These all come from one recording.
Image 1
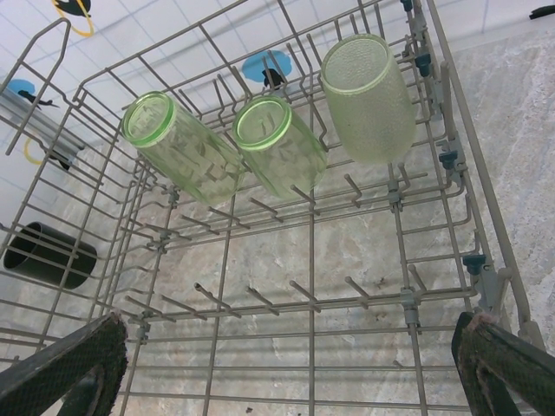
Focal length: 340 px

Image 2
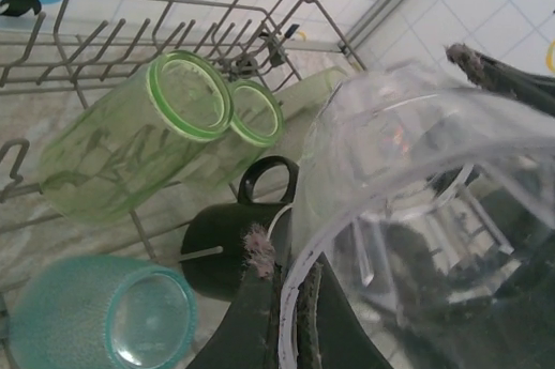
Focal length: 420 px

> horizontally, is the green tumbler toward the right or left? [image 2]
Left
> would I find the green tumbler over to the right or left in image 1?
Left
